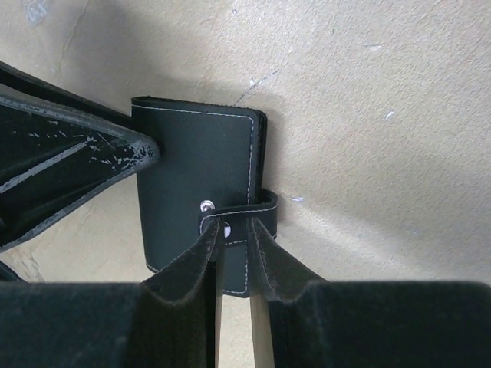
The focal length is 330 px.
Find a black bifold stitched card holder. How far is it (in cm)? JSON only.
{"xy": [209, 136], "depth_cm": 15.9}
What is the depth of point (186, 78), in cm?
17.3
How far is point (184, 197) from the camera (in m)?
0.18
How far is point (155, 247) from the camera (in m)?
0.20
